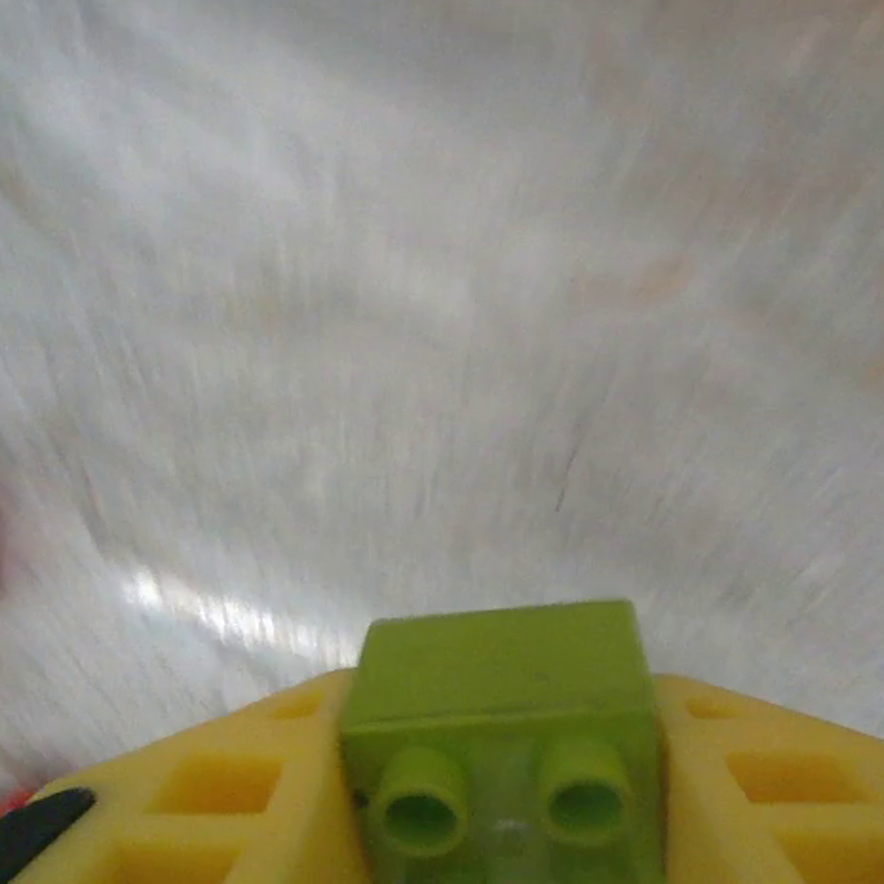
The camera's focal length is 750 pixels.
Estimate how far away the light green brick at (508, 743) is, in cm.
7.6
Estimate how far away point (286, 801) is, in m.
0.062
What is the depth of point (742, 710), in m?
0.080
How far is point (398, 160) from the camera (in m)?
0.155
